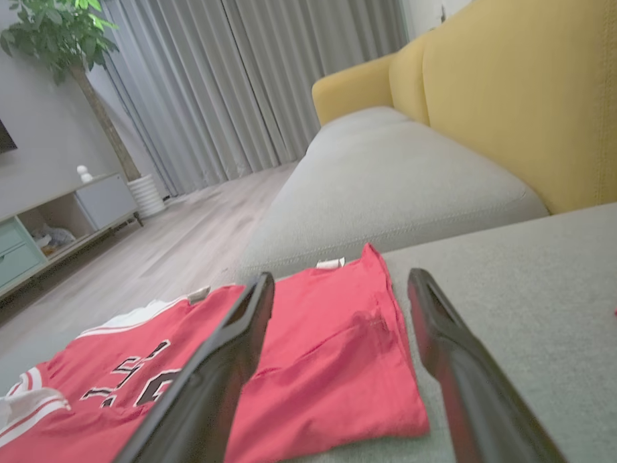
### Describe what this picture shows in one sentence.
A robot gripper is over a red and white garment lying on a grey-green sofa with yellow upholstery, in a living room with grey curtains, a potted plant and a low cabinet.

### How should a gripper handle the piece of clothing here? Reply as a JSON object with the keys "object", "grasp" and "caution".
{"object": "red and white garment", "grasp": "pinch a raised fold or edge of the fabric between the fingers", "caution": "lift slowly and avoid catching the sofa cover"}

### Work out which of the potted plant at x=53, y=33 and the yellow backrest at x=577, y=88 is closer to the camera.
the yellow backrest

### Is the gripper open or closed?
It is open.

